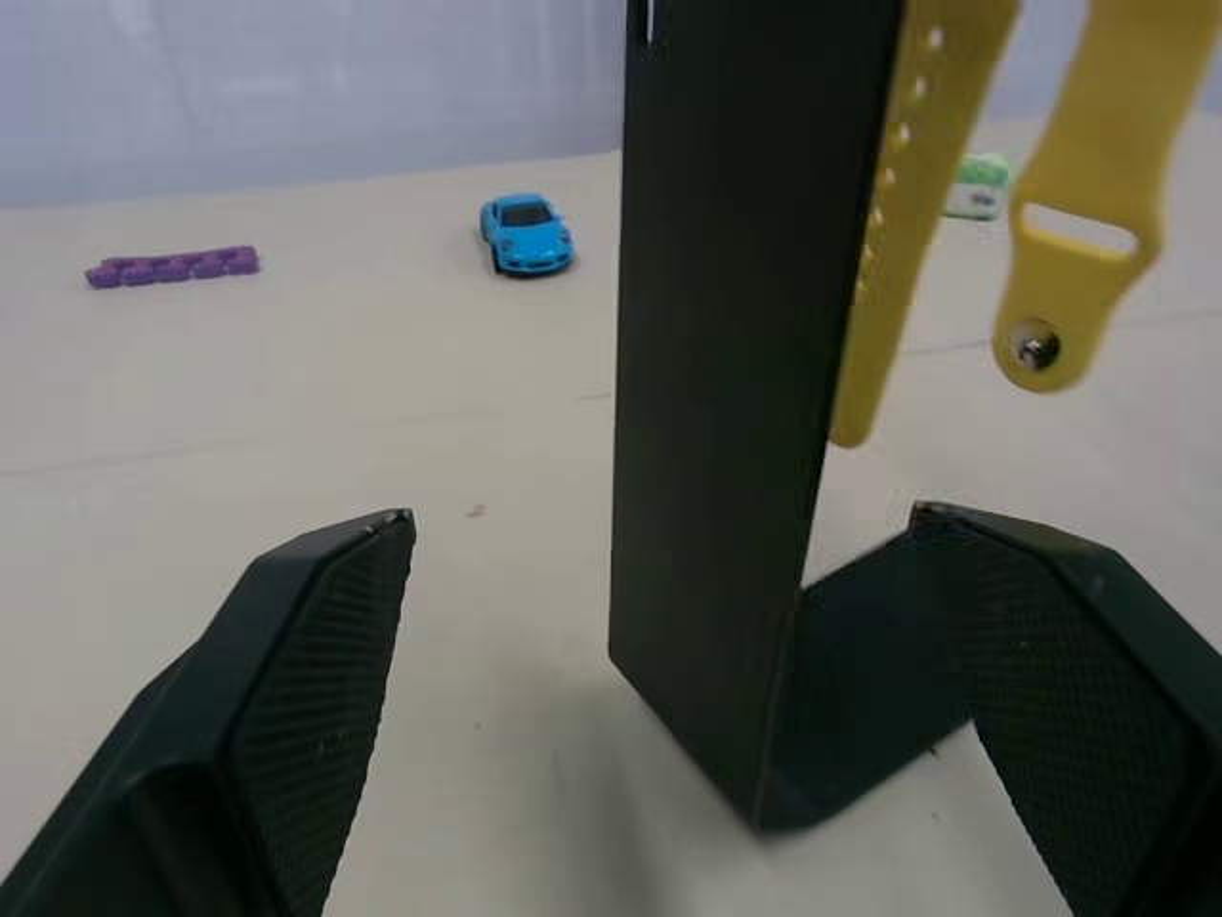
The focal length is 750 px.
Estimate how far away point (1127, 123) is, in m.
0.119
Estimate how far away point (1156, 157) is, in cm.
11.7
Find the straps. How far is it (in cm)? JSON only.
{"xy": [1079, 153], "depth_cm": 12.6}
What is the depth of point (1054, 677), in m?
0.072
